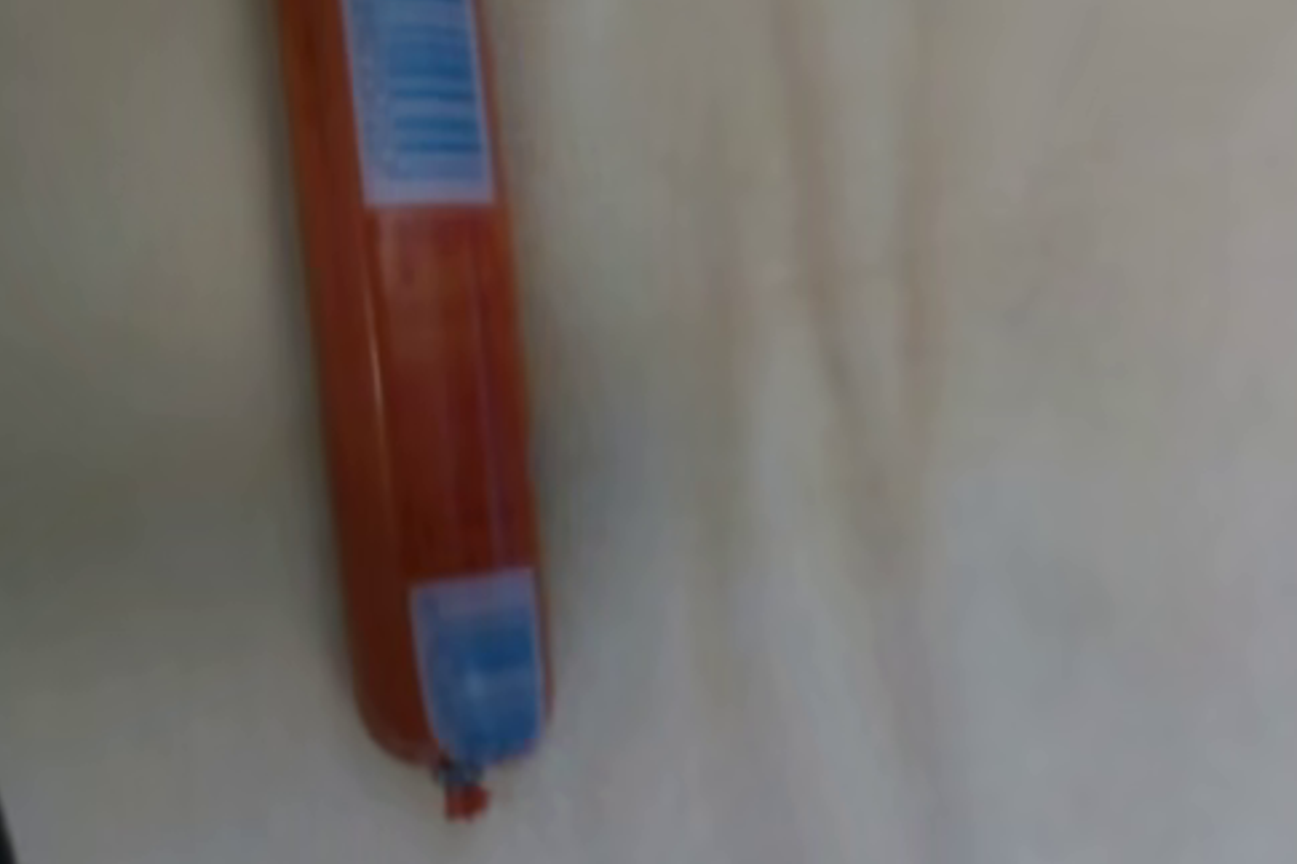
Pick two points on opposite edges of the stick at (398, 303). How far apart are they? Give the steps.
True span ~ 2.7 cm
Edges: (312, 313), (514, 291)
Apparent span = sqrt((514 - 312)**2 + (313 - 291)**2) = 203 px
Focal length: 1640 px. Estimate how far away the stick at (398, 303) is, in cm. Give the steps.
Distance from the camera = focal length * true span / apparent span = 1640 * 2.7 / 203 = 21.8 cm
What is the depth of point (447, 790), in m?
0.231
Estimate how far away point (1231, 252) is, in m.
0.246
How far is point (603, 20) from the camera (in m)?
0.240
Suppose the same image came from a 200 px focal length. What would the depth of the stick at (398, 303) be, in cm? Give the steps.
Distance from the camera = focal length * true span / apparent span = 200 * 2.7 / 203 = 2.7 cm
